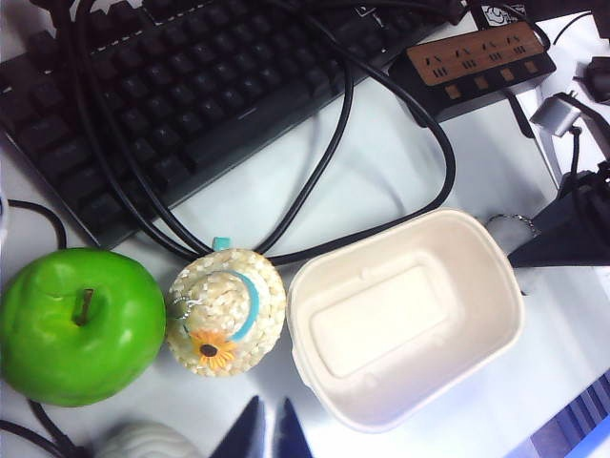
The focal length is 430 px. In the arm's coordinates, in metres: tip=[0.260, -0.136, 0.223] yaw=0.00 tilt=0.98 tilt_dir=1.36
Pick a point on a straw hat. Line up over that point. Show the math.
Straw hat: pixel (227, 296)
Where the gripper would land: (196, 421)
Offset right in the picture ≈ 0.003 m
Offset up in the picture ≈ 0.061 m
Picture right, in the arm's axes = (cos(yaw), sin(yaw)) = (cos(0.00), sin(0.00)) = (1.000, 0.000)
Picture up, in the arm's axes = (-sin(yaw), cos(yaw)) = (0.000, 1.000)
Move = offset right × picture right + offset up × picture up = 0.003 × (1.000, 0.000) + 0.061 × (0.000, 1.000) = (0.003, 0.061) m
Target = tip + move = (0.260, -0.136) + (0.003, 0.061) = (0.263, -0.075) m
Length of the move = √(0.003² + 0.061²) = 0.061 m
Lined up already (within 0.02 m)? 0.061 ≥ 0.02, so no
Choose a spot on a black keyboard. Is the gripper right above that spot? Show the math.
Black keyboard: pixel (206, 81)
Where the gripper would land: (196, 421)
Offset right in the picture ≈ -0.026 m, after correcting for the viewing angle (in raw pixels, the point is right of the landing spot)
Offset up in the picture ≈ 0.218 m
Picture right, in the arm's axes = (cos(yaw), sin(yaw)) = (cos(0.00), sin(0.00)) = (1.000, 0.000)
Picture up, in the arm's axes = (-sin(yaw), cos(yaw)) = (0.000, 1.000)
Move = offset right × picture right + offset up × picture up = -0.026 × (1.000, 0.000) + 0.218 × (0.000, 1.000) = (-0.026, 0.218) m
Target = tip + move = (0.260, -0.136) + (-0.026, 0.218) = (0.234, 0.082) m
Length of the move = √((-0.026)² + 0.218²) = 0.220 m
Lined up (within 0.02 m)? 0.220 ≥ 0.02, so no
